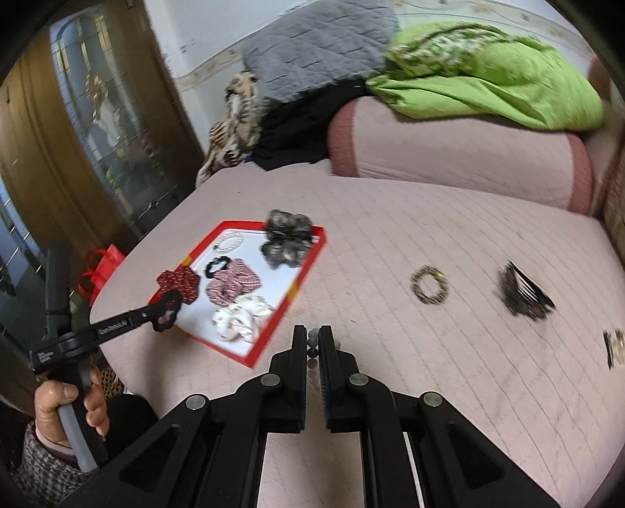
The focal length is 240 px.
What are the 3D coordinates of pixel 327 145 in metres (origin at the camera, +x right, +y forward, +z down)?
(0.059, 0.677, -0.387)

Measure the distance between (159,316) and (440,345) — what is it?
0.33m

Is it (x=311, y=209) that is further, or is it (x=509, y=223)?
(x=311, y=209)

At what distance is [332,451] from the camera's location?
0.20 metres

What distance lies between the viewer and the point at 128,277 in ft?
1.80

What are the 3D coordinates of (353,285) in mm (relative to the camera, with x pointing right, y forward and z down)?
(66, 352, 24)

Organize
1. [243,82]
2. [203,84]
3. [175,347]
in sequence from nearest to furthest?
[175,347]
[243,82]
[203,84]

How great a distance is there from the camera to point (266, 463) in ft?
0.65

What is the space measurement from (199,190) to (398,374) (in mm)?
897

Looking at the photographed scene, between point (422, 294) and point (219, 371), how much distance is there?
0.985ft

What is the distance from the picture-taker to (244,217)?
22.83 inches

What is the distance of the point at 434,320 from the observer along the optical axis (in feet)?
0.91

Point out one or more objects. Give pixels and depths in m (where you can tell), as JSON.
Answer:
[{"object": "red bag", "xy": [100, 270]}, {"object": "pink bolster", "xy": [449, 149], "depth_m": 0.449}, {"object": "green blanket", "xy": [488, 70]}, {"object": "grey bead bracelet", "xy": [313, 337]}, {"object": "gold bracelet", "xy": [429, 289]}, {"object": "hair pin", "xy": [613, 348]}]

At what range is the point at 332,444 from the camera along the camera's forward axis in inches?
7.93

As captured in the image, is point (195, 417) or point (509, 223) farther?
point (509, 223)

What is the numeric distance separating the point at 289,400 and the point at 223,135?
96.7cm

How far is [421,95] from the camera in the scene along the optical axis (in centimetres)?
40.1

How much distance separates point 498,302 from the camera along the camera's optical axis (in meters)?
0.26
